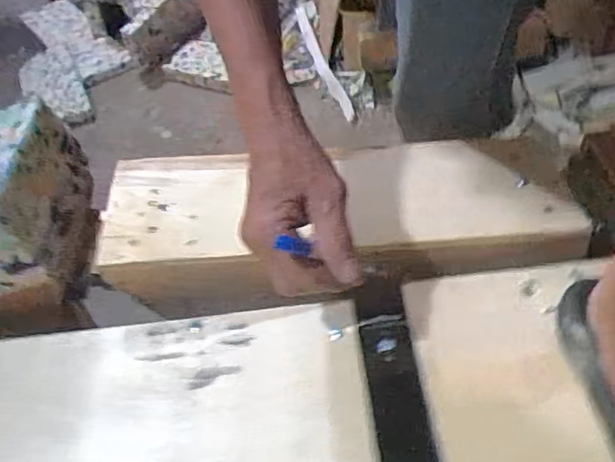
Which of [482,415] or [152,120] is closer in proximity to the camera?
[482,415]

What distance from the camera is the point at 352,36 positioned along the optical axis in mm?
1459

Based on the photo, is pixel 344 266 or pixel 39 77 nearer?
pixel 344 266

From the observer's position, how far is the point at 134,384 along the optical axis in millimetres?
460

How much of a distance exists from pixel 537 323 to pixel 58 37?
6.916 feet

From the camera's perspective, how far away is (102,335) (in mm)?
503

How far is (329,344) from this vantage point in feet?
1.548

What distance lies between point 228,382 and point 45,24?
2224 millimetres

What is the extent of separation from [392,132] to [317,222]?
113.6cm

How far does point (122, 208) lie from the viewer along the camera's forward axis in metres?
0.541

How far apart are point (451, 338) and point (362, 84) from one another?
1.177 metres

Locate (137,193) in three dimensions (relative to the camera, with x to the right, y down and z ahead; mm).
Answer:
(-160, -36, 560)

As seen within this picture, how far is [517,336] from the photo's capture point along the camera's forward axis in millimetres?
461

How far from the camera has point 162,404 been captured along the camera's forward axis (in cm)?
44.7

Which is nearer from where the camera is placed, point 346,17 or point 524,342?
point 524,342

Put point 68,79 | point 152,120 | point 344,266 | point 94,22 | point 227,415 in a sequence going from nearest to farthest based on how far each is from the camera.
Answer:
1. point 344,266
2. point 227,415
3. point 152,120
4. point 68,79
5. point 94,22

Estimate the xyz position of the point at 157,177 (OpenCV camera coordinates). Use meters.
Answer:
(-0.146, -0.052, 0.576)

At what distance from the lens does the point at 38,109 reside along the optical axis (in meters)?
0.547

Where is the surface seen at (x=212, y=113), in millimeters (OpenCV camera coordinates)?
(-273, -338, 1717)

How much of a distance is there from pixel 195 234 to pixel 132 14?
1532 millimetres

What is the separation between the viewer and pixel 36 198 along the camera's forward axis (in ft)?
1.626

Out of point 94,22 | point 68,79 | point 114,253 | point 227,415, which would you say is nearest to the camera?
point 227,415

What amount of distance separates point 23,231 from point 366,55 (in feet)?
3.681
